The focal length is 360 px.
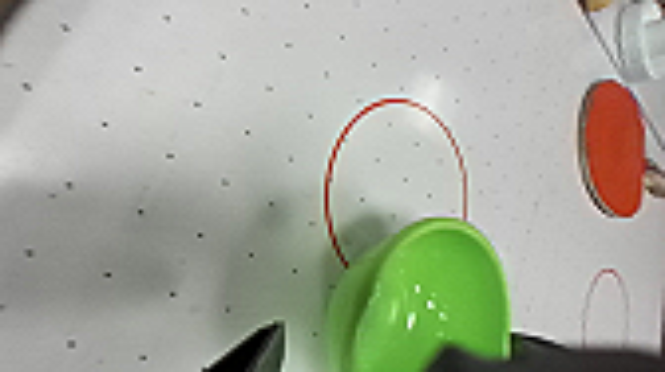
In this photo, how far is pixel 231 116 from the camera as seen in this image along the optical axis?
0.538 feet

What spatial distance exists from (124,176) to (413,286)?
0.512 feet

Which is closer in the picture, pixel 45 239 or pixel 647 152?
pixel 45 239

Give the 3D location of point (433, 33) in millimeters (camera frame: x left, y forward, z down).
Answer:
(-69, 245, -104)

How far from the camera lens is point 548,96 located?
0.332m

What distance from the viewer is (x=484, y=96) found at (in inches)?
10.83

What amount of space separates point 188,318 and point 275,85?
113 mm

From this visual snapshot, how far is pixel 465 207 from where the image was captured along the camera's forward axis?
258 mm

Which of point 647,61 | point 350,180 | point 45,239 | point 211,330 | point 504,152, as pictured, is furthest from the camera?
point 647,61

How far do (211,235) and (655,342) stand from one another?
595 mm

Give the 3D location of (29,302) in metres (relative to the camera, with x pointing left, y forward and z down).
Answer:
(0.103, 0.122, 0.040)

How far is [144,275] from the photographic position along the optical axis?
142 mm

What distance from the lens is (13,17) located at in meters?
0.124

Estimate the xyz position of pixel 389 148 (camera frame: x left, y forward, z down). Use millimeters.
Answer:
(-35, 218, -23)

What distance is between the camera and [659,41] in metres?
0.425

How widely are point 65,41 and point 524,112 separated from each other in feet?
1.036

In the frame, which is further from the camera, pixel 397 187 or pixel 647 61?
pixel 647 61

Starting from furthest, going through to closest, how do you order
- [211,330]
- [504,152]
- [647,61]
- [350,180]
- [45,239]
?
[647,61], [504,152], [350,180], [211,330], [45,239]

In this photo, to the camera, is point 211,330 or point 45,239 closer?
point 45,239

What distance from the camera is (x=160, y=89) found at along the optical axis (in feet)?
0.485

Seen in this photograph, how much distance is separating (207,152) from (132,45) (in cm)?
5.0

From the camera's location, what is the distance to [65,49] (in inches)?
5.14

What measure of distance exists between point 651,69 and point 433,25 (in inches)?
14.45
